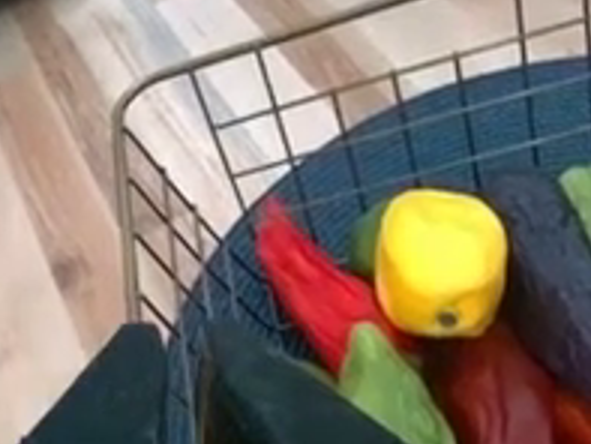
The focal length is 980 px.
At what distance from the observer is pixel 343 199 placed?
507mm

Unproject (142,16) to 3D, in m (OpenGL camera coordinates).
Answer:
(-0.105, 0.140, -0.651)

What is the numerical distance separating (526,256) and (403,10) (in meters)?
0.24

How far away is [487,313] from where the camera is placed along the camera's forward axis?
37.6 cm

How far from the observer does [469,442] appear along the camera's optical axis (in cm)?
35.6

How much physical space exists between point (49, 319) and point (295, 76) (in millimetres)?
203

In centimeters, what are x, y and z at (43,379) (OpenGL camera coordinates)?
(-12.7, -8.0, -47.5)

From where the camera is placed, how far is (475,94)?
0.54 m

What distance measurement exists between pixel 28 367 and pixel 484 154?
0.25 m

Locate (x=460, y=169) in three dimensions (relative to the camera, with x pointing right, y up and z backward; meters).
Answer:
(0.077, 0.026, -0.503)

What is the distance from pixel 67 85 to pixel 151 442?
1.881 ft

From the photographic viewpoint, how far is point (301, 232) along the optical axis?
498mm

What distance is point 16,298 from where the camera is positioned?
0.51 metres

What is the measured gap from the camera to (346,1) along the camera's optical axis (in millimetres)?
612

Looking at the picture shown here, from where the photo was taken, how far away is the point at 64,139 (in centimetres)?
58.7

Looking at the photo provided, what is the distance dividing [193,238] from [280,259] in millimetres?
79

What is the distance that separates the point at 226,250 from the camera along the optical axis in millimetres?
497
